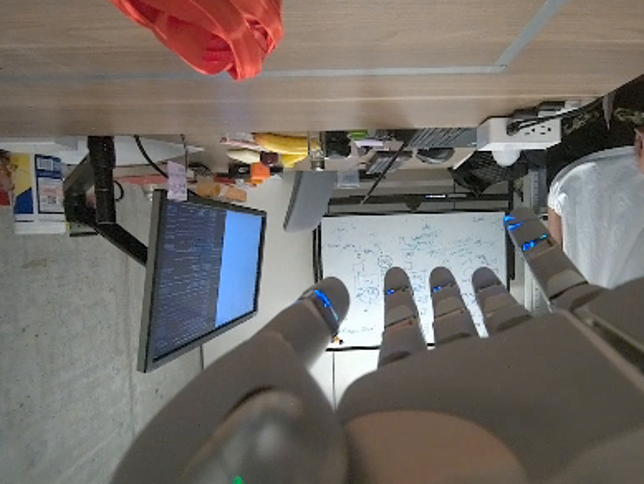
Which has more distance from the camera: pixel [495, 108] or pixel [118, 174]?
Pixel [118, 174]
Estimate the camera's range to pixel [259, 20]. Use m. Roughly is fine.
0.2 m
Work out how far pixel [302, 282] is from the camera's viewpoint. Use m. Roughly is fine.
2.5 m
Please report the distance between the lens and pixel [396, 256]. Use m. Roughly is fine.
2.2 m
